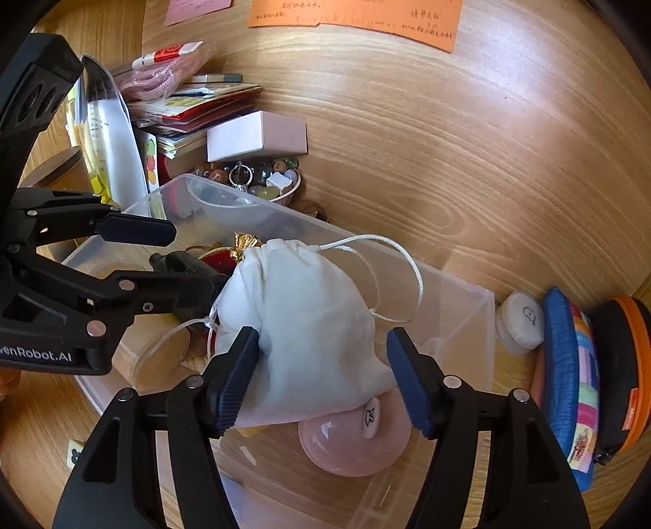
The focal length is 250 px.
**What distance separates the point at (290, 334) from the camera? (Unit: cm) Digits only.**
10.2

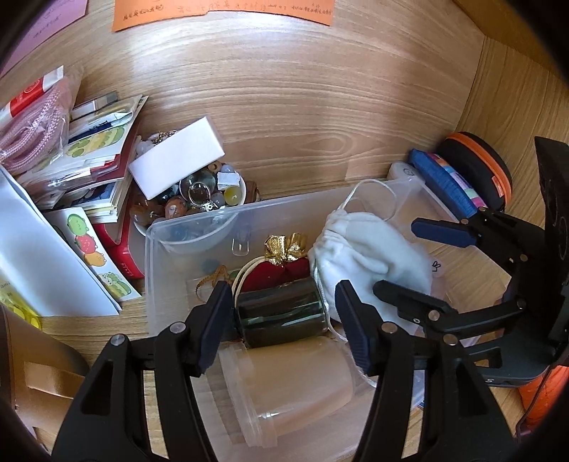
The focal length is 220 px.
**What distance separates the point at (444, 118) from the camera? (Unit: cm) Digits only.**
27.7

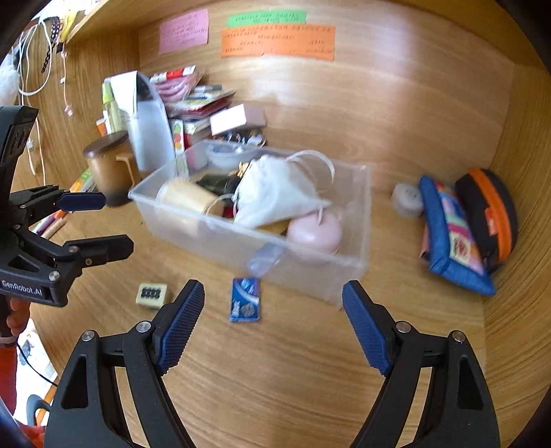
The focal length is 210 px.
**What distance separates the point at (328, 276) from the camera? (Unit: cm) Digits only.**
17.4

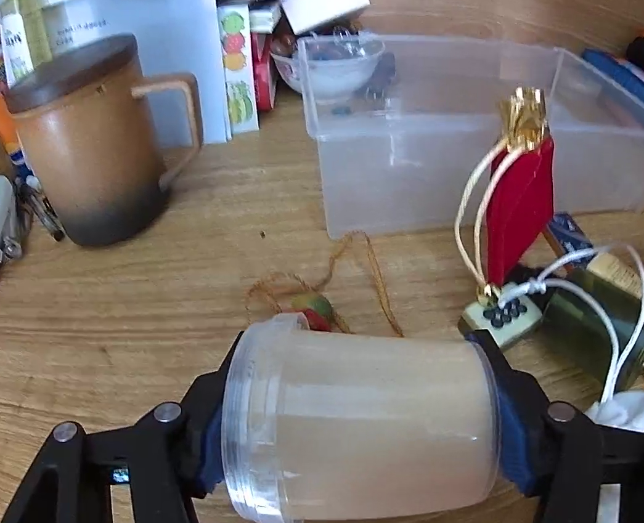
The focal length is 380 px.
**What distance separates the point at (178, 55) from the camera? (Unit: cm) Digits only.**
24.8

